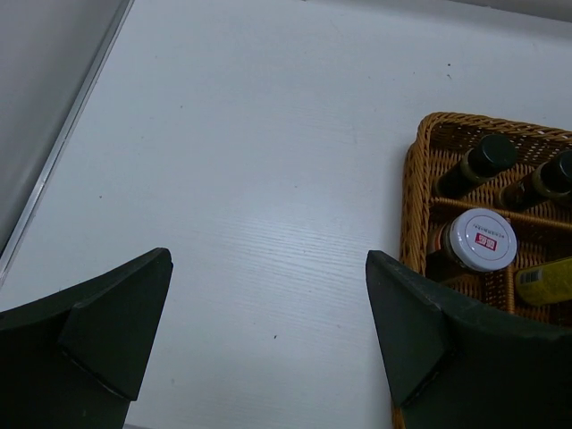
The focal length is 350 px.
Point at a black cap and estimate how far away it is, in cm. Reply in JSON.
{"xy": [493, 155], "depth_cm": 35.0}
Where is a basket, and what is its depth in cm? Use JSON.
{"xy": [445, 134], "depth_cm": 44.9}
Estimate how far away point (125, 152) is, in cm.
45.6
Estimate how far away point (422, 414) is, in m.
0.091
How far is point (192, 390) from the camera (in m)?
0.363
